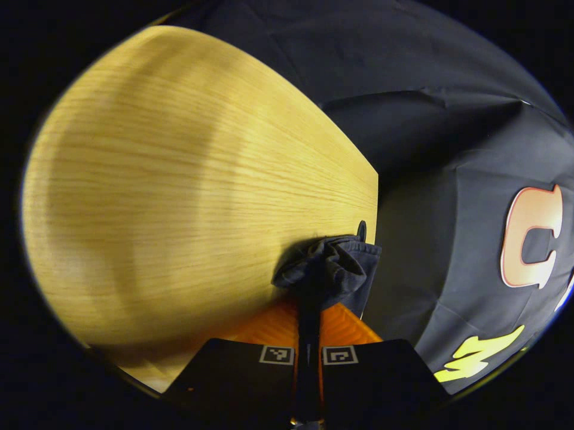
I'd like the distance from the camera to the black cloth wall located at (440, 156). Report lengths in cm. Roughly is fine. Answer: Around 28 cm
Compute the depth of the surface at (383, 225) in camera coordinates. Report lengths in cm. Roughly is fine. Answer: Around 37 cm
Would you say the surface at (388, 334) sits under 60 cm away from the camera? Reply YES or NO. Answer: YES
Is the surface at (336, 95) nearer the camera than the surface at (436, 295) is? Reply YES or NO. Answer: NO
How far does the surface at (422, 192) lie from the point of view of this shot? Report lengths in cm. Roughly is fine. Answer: Around 32 cm
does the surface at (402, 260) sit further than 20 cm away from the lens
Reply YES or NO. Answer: YES
